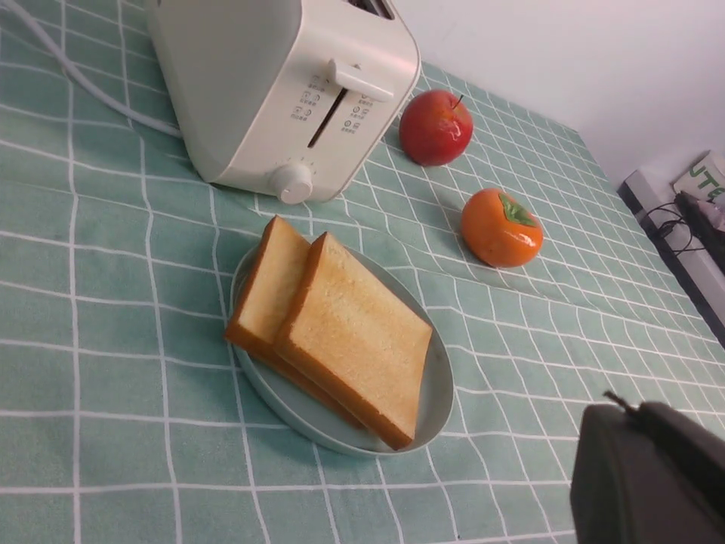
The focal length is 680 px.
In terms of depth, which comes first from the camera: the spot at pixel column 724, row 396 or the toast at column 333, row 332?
the toast at column 333, row 332
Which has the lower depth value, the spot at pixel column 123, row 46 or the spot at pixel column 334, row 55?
the spot at pixel column 334, row 55
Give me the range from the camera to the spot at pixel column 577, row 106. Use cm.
about 116.7 cm
